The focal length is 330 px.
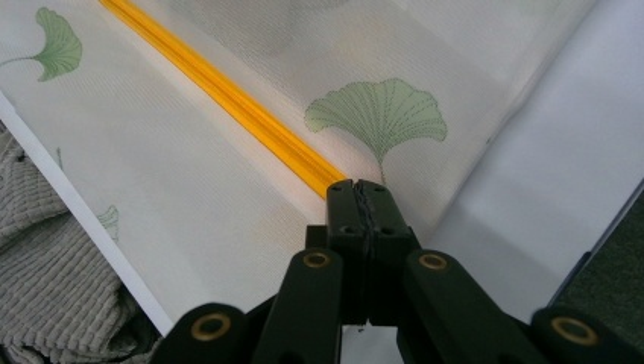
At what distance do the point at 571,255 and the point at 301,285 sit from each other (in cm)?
10.8

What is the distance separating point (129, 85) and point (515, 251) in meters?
0.217

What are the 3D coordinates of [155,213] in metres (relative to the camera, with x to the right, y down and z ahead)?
(-0.085, 0.016, 0.168)

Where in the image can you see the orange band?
[230, 99]

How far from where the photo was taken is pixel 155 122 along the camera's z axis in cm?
18.2

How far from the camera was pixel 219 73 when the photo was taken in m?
0.176

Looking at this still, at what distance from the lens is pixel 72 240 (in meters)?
0.230

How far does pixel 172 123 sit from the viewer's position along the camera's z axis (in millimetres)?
179

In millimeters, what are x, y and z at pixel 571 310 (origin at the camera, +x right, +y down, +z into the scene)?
(43, 22, 56)

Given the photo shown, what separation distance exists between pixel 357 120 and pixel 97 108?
159mm

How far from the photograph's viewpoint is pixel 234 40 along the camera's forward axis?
0.594 feet

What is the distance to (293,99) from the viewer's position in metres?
0.161

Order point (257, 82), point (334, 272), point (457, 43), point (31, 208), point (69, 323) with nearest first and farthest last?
1. point (334, 272)
2. point (457, 43)
3. point (257, 82)
4. point (69, 323)
5. point (31, 208)

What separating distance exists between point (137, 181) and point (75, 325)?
106mm

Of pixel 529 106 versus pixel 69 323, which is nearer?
pixel 529 106

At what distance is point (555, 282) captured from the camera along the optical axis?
0.116m

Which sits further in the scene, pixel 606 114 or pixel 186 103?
pixel 186 103

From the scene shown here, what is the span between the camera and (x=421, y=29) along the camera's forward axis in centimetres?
15.5
